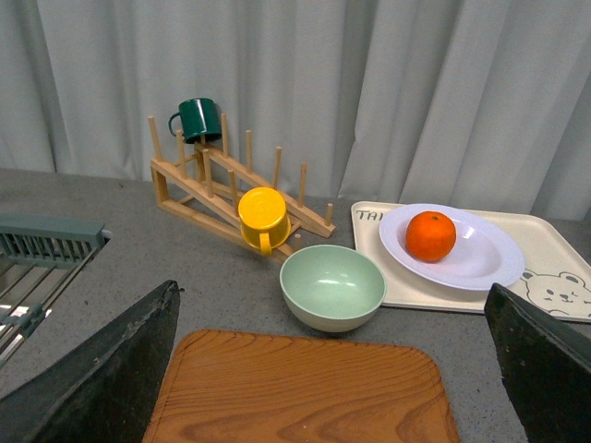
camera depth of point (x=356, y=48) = 62.7cm
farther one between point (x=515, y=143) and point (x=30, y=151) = point (x=30, y=151)
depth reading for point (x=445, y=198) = 74.4cm
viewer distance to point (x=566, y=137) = 68.3cm
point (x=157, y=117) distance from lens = 71.7cm
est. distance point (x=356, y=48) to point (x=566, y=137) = 42.9cm
